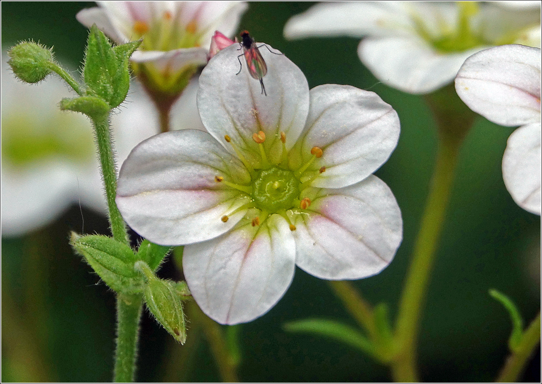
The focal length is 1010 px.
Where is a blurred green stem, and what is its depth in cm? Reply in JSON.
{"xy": [430, 227], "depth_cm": 8.5}
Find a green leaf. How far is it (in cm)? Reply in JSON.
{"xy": [334, 332], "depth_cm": 8.1}
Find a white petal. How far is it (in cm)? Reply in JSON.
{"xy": [180, 188], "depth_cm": 6.5}
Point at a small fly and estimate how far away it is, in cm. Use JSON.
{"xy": [253, 58], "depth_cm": 6.5}
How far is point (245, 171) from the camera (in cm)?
7.1
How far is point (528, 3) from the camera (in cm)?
8.0
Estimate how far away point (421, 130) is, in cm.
11.0
